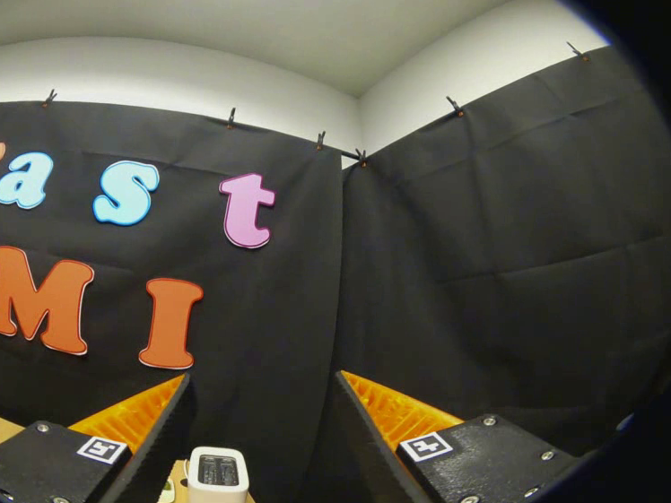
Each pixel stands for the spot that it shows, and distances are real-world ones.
**Question:** Please estimate how far the spot at pixel <205, 441> lies from the spot at pixel <311, 80>. Answer in a sentence.
**Answer:** The spot at pixel <311, 80> lies at a distance from the spot at pixel <205, 441> of about 2974 mm.

**Question:** The spot at pixel <426, 353> is how far from the camera? Answer in a sentence.
**Answer:** In camera coordinates, the spot at pixel <426, 353> has a depth of 667 mm.

**Question:** Does the spot at pixel <249, 442> lie beyond 500 mm of the camera?
**Answer:** yep

**Question:** Please tell me the depth of the spot at pixel <311, 80> as seen from the camera. Answer in a sentence.
**Answer:** The spot at pixel <311, 80> appears at a camera distance of 2268 mm.

**Question:** whats closer to the camera the spot at pixel <213, 209> or the spot at pixel <191, 91>
Answer in a sentence.
**Answer:** In this photo, of the spot at pixel <213, 209> and the spot at pixel <191, 91>, the one closer to the camera is the spot at pixel <213, 209>.

